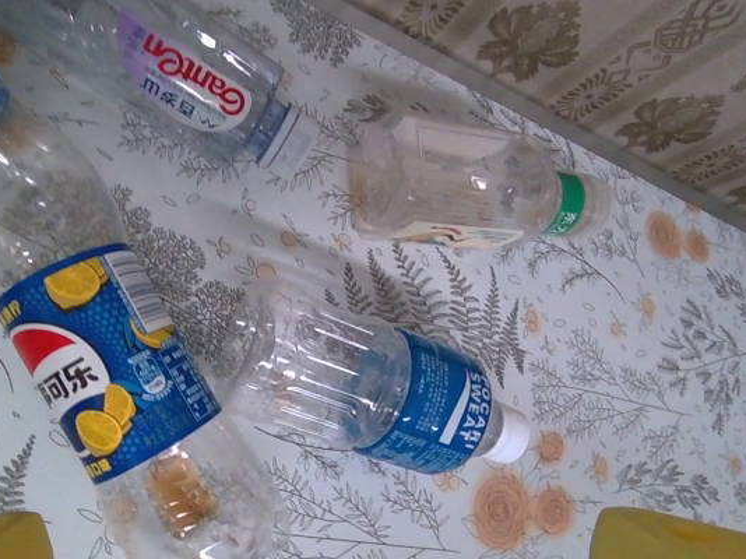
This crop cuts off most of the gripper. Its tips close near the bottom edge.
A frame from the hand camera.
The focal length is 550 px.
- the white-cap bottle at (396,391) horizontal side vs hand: right
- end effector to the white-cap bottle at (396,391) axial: 0.13 m
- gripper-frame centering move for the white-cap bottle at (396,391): 0.04 m right, 0.05 m down
